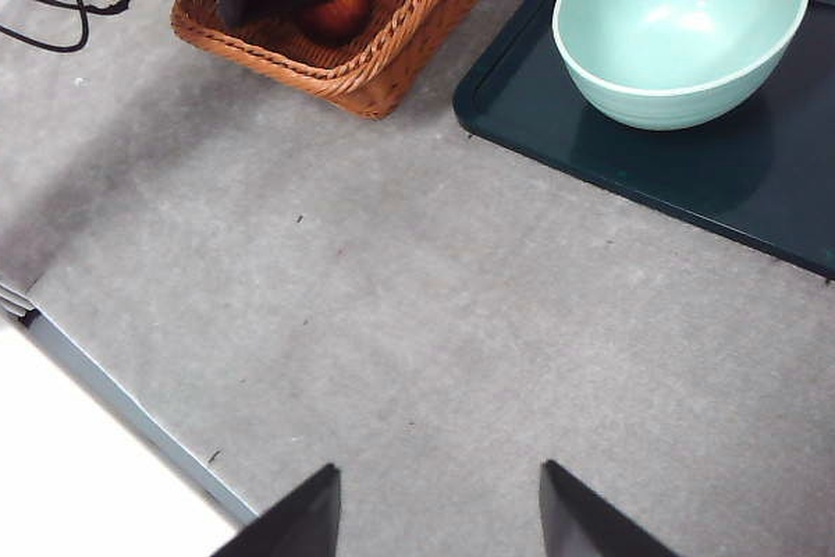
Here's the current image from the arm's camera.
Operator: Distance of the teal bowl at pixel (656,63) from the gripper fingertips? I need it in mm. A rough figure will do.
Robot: ~331mm
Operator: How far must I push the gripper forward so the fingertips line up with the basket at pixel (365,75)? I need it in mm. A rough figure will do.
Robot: ~284mm
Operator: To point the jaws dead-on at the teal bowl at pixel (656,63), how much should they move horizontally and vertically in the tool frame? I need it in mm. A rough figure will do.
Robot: 127mm right and 85mm up
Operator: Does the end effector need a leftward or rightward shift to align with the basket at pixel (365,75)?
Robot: left
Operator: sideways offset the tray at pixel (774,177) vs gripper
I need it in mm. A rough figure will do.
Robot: 172mm right
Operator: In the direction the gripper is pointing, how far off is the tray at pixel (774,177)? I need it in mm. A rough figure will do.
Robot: ~225mm
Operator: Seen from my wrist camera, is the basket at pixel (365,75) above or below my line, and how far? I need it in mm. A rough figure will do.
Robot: 79mm up
